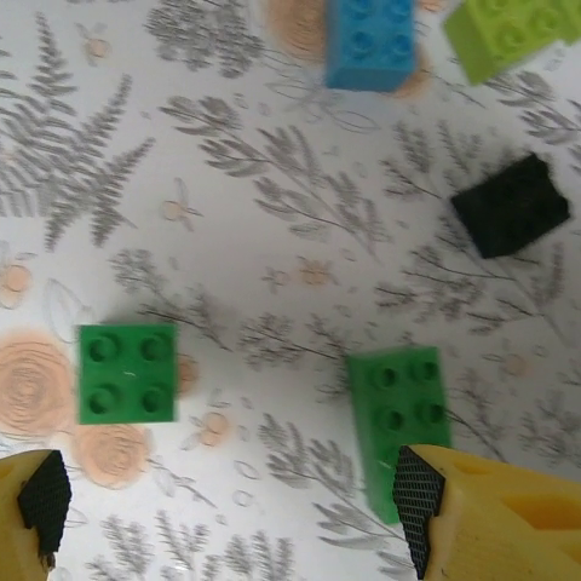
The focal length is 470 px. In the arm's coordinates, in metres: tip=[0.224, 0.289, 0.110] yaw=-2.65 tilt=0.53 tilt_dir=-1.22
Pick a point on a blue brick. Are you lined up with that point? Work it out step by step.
Blue brick: pixel (370, 33)
Spot straight below the gripper: (209, 398)
Offset right in the image ≈ 0.063 m
Offset up in the image ≈ 0.141 m
Image right, in the arm's axes = (cos(yaw), sin(yaw)) = (cos(-2.65), sin(-2.65)) = (-0.882, -0.472)
Image up, in the arm's axes = (-sin(yaw), cos(yaw)) = (0.472, -0.882)
Move = offset right × image right + offset up × image up = 0.063 × (-0.882, -0.472) + 0.141 × (0.472, -0.882) = (0.011, -0.154) m
Target = tip + move = (0.224, 0.289) + (0.011, -0.154) = (0.235, 0.135) m
Length of the move = √(0.011² + (-0.154)²) = 0.154 m
Lined up (within 0.02 m)? 0.154 ≥ 0.02, so no
